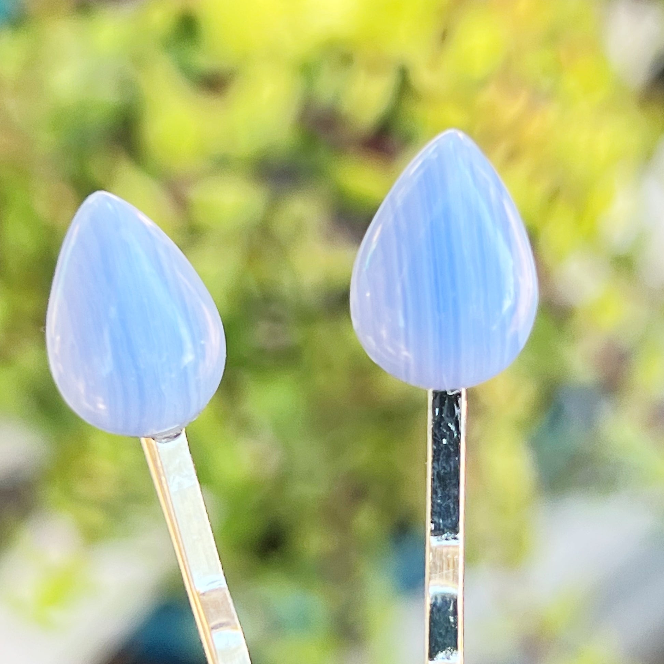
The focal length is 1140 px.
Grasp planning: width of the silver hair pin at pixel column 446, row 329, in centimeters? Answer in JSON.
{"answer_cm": 0.9}
